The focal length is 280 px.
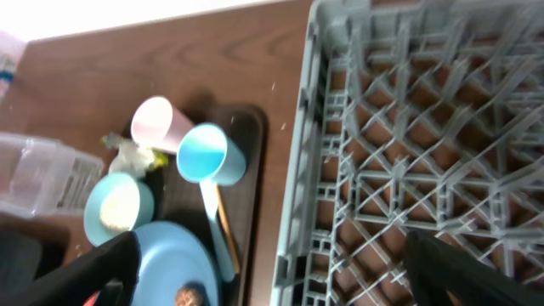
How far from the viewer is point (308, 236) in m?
0.34

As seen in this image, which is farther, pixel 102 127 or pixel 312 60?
pixel 102 127

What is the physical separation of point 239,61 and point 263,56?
0.05 metres

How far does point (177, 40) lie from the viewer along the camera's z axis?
0.58 m

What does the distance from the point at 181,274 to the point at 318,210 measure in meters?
0.23

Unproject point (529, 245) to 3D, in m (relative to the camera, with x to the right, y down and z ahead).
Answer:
(0.261, 0.094, 0.274)

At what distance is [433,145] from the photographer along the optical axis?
0.33 meters

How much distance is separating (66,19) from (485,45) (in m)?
0.88

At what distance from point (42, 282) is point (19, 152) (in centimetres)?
81.4

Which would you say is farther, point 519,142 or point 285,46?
point 285,46

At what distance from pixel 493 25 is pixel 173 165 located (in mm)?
493

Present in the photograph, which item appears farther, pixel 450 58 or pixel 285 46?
pixel 285 46

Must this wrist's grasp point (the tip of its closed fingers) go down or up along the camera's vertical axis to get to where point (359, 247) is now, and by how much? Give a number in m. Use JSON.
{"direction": "down", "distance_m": 0.080}

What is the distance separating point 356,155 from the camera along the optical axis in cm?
36.8

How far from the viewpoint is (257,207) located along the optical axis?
40.3cm

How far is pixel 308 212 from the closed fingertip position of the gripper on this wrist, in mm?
252

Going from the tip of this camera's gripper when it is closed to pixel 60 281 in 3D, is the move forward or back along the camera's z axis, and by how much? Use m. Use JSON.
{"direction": "back", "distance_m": 0.030}

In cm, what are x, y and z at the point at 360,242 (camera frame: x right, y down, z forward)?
(11.3, 11.2, 33.9)

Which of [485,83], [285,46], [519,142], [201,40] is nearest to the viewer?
[519,142]

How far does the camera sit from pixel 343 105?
0.39 meters

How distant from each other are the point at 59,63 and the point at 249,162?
65.8cm

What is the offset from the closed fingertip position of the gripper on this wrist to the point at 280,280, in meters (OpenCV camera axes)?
(0.012, 0.096, 0.183)

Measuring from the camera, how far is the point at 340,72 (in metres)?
0.41

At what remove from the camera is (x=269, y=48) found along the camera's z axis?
1.591 feet

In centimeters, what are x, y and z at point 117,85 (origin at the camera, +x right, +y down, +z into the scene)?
(-33.5, -14.6, 60.6)

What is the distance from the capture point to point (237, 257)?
0.39m

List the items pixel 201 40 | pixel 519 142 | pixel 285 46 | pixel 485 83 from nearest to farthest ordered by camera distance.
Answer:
pixel 519 142
pixel 485 83
pixel 285 46
pixel 201 40
